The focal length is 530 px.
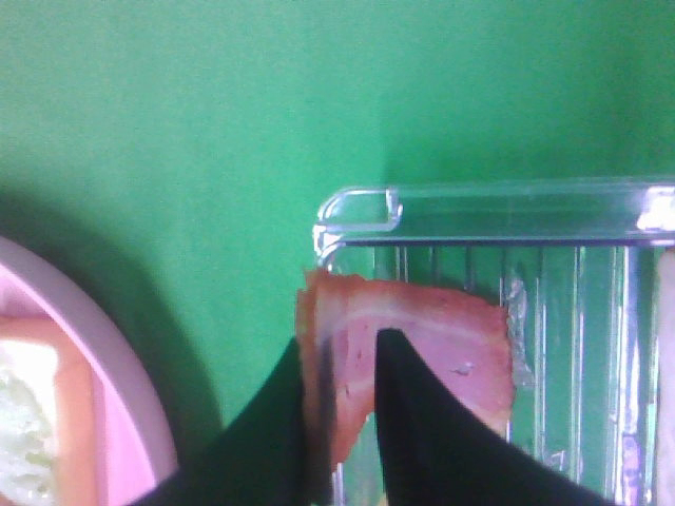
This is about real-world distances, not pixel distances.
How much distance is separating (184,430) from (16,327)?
0.074 metres

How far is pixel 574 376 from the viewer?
0.171m

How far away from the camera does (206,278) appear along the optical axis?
0.644 ft

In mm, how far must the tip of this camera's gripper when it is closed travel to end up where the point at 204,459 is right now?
51

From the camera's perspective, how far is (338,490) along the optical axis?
19.8 centimetres

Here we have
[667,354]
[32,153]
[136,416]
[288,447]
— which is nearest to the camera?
[288,447]

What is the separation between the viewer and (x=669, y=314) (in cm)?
14.8

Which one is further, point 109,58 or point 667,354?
point 109,58

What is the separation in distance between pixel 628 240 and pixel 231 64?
0.139m

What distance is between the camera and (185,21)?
18.3 cm

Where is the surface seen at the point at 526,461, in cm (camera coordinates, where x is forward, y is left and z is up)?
(7.0, -2.5, -3.0)

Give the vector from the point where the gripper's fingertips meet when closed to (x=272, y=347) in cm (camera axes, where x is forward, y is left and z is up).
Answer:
(7.5, 2.4, -1.1)

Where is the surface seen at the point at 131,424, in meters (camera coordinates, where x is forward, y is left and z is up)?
(0.174, 0.068, -0.062)

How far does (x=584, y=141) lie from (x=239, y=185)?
0.371 feet

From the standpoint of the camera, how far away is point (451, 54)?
0.542ft

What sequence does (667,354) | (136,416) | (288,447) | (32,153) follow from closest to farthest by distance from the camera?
(288,447)
(667,354)
(136,416)
(32,153)

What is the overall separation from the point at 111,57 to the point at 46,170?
0.051m

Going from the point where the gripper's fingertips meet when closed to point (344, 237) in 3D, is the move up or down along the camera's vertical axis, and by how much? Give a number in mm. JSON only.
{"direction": "up", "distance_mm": 30}

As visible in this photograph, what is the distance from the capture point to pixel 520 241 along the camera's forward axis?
6.66 inches

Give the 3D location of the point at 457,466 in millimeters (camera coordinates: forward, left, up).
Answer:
(68, -15, -30)

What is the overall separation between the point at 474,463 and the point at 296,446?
2.4 cm

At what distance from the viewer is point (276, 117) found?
0.180 m

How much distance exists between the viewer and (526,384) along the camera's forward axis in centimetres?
17.5

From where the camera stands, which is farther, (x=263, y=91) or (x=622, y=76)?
(x=263, y=91)

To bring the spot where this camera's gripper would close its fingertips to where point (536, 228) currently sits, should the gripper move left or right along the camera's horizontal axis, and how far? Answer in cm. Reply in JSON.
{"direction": "right", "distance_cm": 6.2}

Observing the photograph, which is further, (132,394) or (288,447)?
(132,394)
